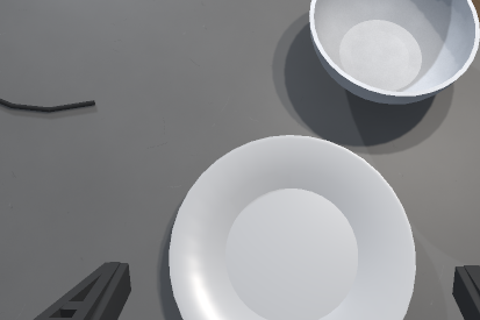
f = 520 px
1. The surface at (260, 220) sits on which side of the fingers, left or right?
From what I can see, left.
2. what's the forward distance to the plate at (292, 239) from the fingertips along the gripper's axis
Estimated 7.1 inches.
3. wrist cam: the bowl at (393, 28) above or below the jaws' center line, how far
Looks like 1.0 inches up.
4. State whether the bowl at (393, 28) appears left or right of the gripper.
Confirmed: right.
5. How far away does the bowl at (393, 28) sit from the point where this was shot?
I'd say 16.1 inches.
6. In camera terms, does the TCP go up or down to point at the surface at (293, 289)?
Down in the wrist-cam view.
7. How far must you still advance to be level with the surface at (260, 220)?
Something like 7.4 inches.
